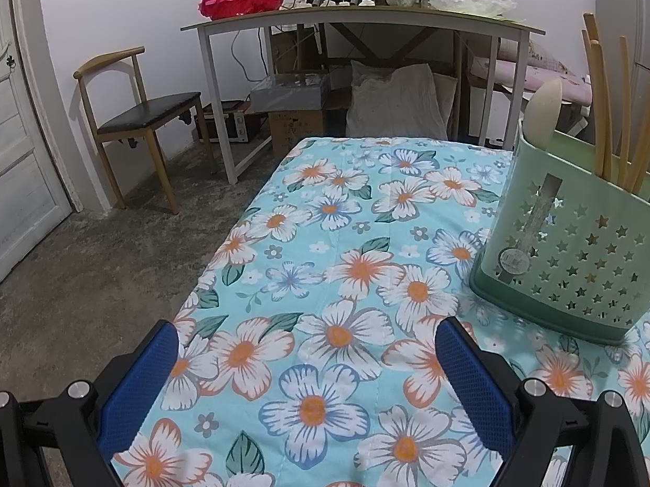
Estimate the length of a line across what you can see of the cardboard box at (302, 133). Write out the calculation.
Real span ≈ 22.8 cm
Edge pixels: (271, 135), (325, 132)
Span in pixels = √((325 - 271)² + (135 - 132)²) = 54 px
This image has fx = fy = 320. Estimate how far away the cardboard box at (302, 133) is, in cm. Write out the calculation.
Distance = focal length × real span / span in pixels = 320 × 22.8 / 54 = 135.1 cm
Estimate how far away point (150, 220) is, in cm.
124.1
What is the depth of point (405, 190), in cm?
35.1
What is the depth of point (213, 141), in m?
1.783
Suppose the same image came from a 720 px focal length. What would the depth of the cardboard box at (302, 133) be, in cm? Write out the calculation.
Distance = focal length × real span / span in pixels = 720 × 22.8 / 54 = 304.0 cm
